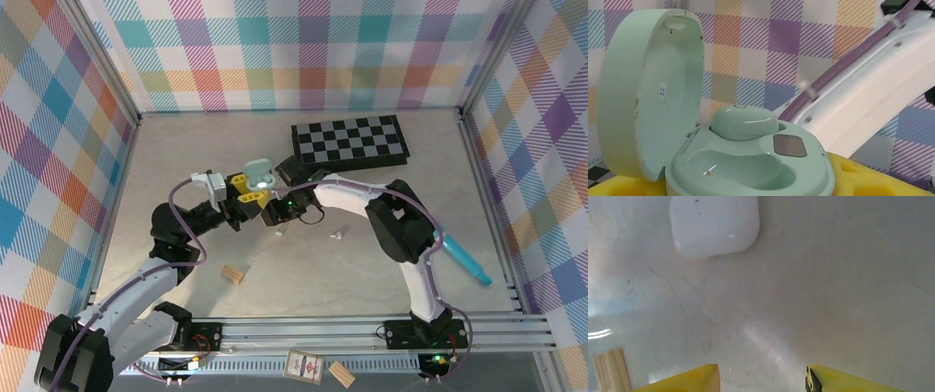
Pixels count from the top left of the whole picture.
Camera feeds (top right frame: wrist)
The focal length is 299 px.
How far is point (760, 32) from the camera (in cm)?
83.8
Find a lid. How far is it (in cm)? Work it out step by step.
Pixel: (651, 98)
Endpoints: (640, 177), (658, 9)
Apparent span = √((658 − 640)² + (177 − 9)²) = 169 px
True span ≈ 3.8 cm
Depth = focal length × true span ÷ apparent span = 299 × 3.8 ÷ 169 = 6.7 cm
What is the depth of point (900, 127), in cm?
72.2
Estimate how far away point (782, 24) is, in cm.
80.9
